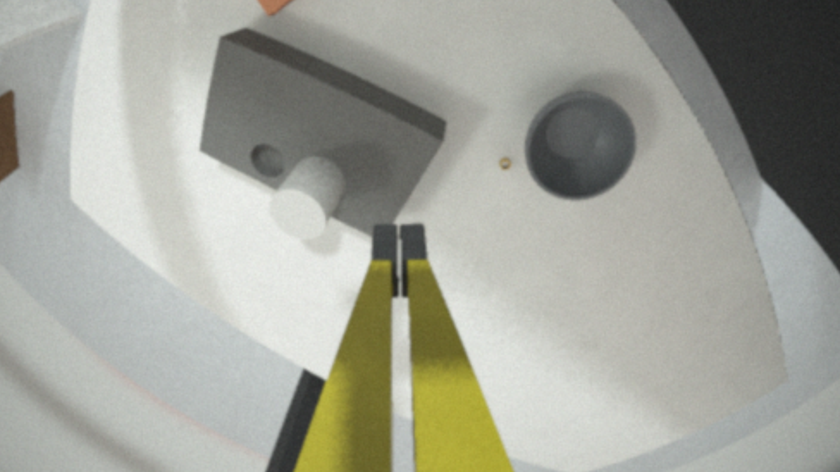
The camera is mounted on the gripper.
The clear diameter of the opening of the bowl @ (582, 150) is 8.5 centimetres.
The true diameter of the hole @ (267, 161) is 3.3 centimetres.
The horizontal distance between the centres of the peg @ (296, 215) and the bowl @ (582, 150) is 21.3 centimetres.
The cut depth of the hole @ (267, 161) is 1.3 centimetres.
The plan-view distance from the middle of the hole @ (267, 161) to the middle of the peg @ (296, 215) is 4.9 centimetres.
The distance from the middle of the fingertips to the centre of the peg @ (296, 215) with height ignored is 11.3 centimetres.
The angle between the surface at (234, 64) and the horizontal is 0°.
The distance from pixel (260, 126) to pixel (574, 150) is 26.2 centimetres.
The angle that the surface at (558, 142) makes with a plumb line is 88°.
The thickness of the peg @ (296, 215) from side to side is 4.6 centimetres.
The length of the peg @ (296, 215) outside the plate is 5.0 centimetres.
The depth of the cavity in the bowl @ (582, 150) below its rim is 3.1 centimetres.
